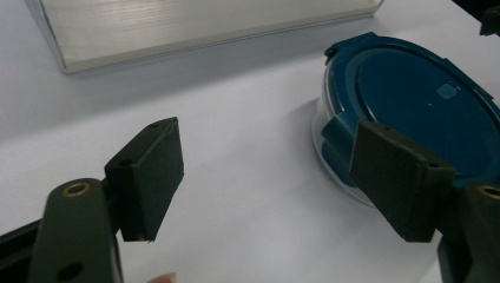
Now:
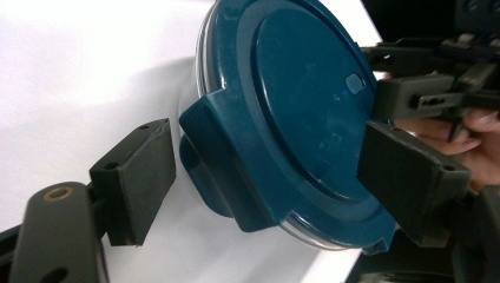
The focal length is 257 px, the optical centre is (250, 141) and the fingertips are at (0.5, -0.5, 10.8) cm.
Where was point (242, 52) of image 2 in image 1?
[349, 89]
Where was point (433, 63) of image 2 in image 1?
out of view
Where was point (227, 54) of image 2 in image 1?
[341, 93]
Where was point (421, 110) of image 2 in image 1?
out of view
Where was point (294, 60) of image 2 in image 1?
[387, 87]
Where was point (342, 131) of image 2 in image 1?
[436, 129]
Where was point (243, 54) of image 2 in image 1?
[350, 90]
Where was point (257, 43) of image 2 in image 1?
[358, 81]
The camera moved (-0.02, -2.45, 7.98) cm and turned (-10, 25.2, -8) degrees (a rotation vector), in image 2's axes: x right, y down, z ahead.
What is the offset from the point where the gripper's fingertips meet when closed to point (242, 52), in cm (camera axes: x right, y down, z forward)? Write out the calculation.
Same point in image 1: (349, 89)
Lens distortion: small
Without the rotation = (349, 89) rotated by (10, -25.2, 8) degrees = (242, 52)
Parallax in x = 242 - 242 = 0 px, too small to triangulate
Depth by eye ≈ 10.5 cm
Right of the camera = (x - centre x) * depth / focal length = (242 - 250) * 10.5 / 257 = -0.3 cm
Down from the camera = (y - centre y) * depth / focal length = (52 - 141) * 10.5 / 257 = -3.6 cm
From the fingertips = (right, down, depth) - fingertips = (-0.3, -3.6, 10.5) - (0.5, -0.5, 10.8) = (-0.8, -3.1, -0.3) cm
Between the fingers? no
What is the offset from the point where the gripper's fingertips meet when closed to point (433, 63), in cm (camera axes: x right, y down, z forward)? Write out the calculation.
Same point in image 1: out of view, so can't triangulate
Depth by eye ≈ 19.1 cm
Right of the camera ≈ 13.8 cm
Down from the camera ≈ -5.9 cm
From the fingertips = (right, down, depth) - fingertips = (13.8, -5.9, 19.1) - (0.5, -0.5, 10.8) = (13.3, -5.4, 8.3) cm
Between the fingers? no
